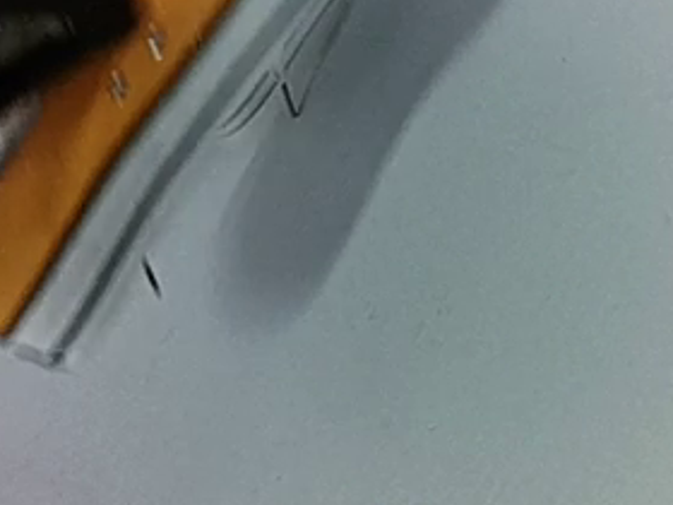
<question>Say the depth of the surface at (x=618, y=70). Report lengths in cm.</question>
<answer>29.4 cm.</answer>
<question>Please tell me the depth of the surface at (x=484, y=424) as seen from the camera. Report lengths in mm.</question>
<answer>284 mm.</answer>
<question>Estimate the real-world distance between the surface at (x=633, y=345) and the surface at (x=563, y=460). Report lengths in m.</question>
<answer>0.045 m.</answer>
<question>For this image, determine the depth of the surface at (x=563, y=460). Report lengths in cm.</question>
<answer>26.2 cm.</answer>
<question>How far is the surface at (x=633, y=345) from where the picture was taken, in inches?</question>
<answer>10.2 in.</answer>
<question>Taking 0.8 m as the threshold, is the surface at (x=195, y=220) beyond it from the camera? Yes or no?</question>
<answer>No.</answer>
